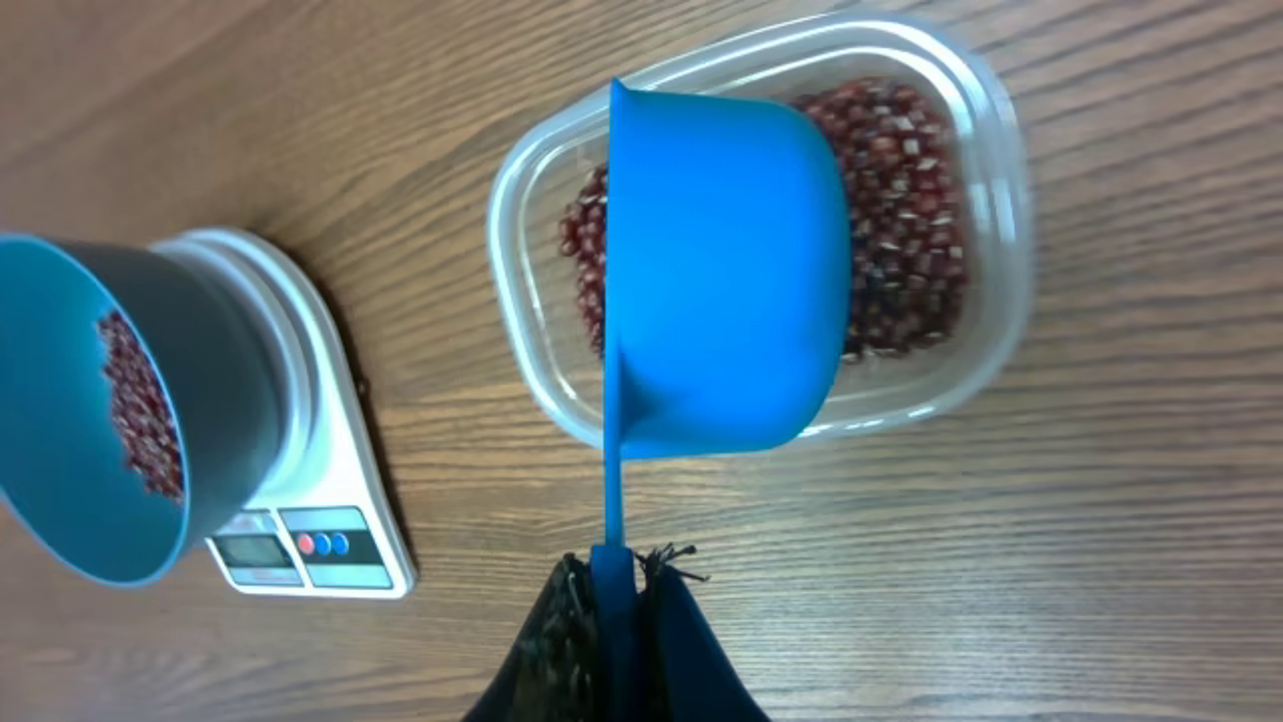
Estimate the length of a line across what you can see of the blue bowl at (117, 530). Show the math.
True size ≈ 15.6 cm
Edges: (140, 251), (140, 584)
Size in the image = 584 - 251 = 333 px
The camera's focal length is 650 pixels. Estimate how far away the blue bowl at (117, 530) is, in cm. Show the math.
Distance = focal length × true size / size in the image = 650 × 15.6 / 333 = 30.5 cm
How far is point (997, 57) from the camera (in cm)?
21.7
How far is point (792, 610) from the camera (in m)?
0.293
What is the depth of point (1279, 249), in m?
0.202
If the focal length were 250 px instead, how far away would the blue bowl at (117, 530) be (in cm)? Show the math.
Distance = focal length × true size / size in the image = 250 × 15.6 / 333 = 11.7 cm
